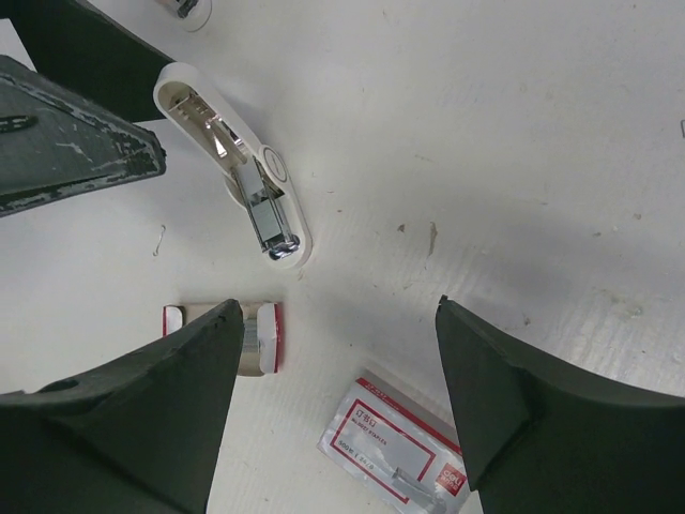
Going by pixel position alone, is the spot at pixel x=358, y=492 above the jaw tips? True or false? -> False.
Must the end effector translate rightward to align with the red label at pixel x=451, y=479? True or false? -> True.
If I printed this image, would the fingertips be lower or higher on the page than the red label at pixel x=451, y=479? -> Higher.
